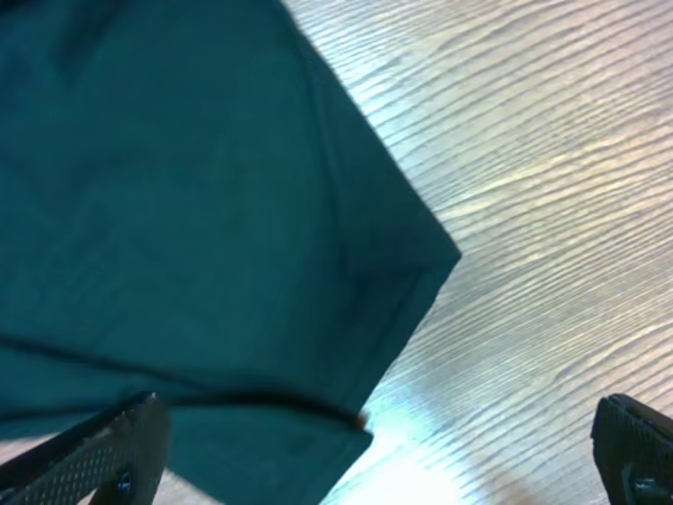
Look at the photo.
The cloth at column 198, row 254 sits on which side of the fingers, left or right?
Hmm, left.

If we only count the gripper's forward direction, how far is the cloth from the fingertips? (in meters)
About 0.243 m, forward only.

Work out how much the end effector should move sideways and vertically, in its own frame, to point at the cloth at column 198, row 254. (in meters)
It's 0.141 m left and 0.076 m down in the gripper's frame.

